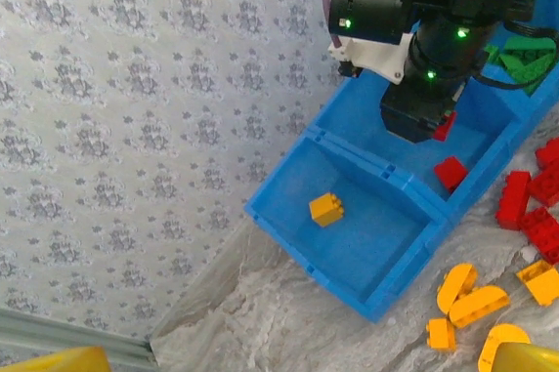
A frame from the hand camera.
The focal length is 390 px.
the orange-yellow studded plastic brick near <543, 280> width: 1.3 inches
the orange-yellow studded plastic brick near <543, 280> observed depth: 15.3 inches
